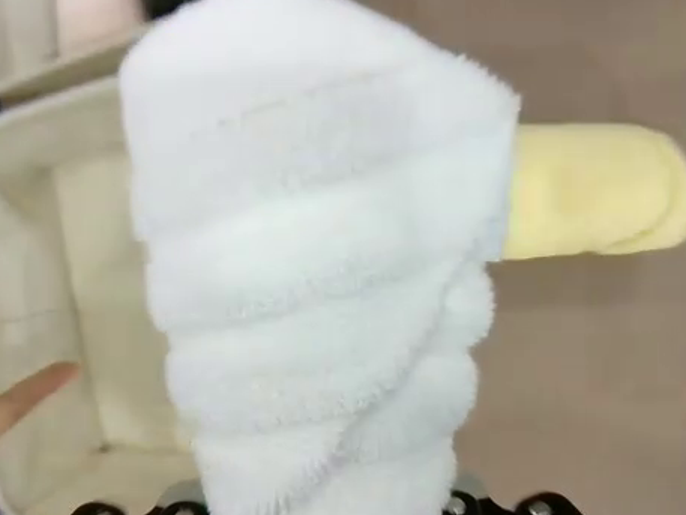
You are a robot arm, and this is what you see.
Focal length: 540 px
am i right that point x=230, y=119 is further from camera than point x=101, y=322 No.
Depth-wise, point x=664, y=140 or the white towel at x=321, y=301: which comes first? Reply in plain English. Closer: the white towel at x=321, y=301
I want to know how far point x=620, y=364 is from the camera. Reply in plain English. Point x=620, y=364 sits about 35.7 centimetres away.
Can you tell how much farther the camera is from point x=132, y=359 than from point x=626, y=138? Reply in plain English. Something like 13.4 centimetres.
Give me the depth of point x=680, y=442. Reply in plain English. It's roughly 35.3 centimetres from the lens.
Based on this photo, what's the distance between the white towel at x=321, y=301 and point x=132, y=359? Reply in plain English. ~38.0 centimetres
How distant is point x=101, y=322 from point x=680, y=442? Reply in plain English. Close to 48.0 centimetres.
